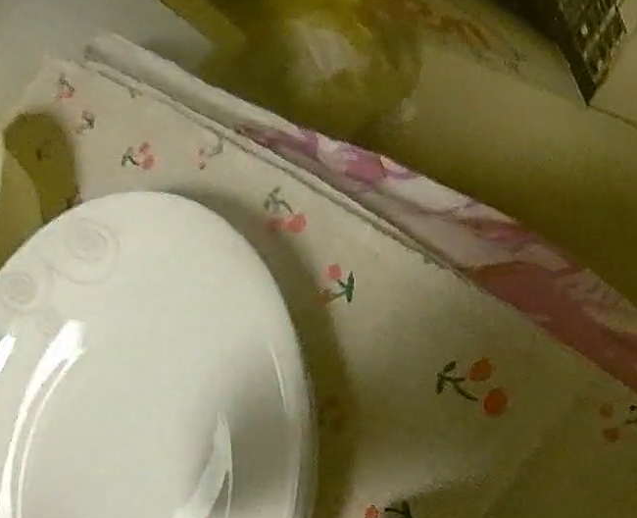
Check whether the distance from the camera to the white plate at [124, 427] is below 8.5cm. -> No
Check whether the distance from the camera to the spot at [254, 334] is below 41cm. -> Yes
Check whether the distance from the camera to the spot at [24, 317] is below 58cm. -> Yes
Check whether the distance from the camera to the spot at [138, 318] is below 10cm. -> No
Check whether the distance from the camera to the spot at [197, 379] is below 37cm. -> Yes
